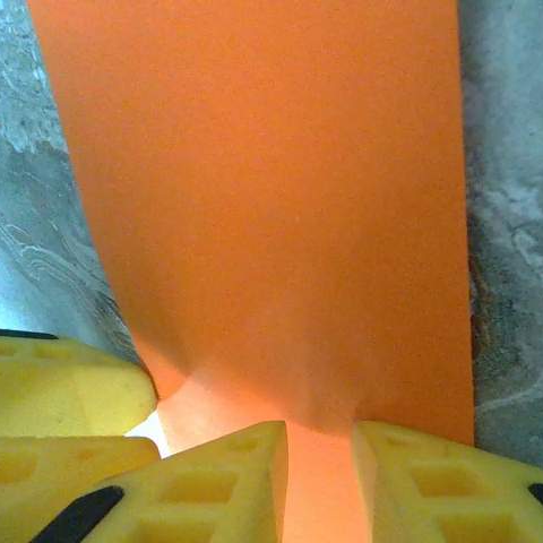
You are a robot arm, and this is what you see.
Q: how far do I still have to push forward to be even with the paper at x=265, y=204
(Unit: mm)
A: 11 millimeters.
Q: What two moves in the plane at right angles to the fingers would put the TCP in line with the paper? (Unit: mm)
A: Left: 12 millimeters, then up: 48 millimeters.
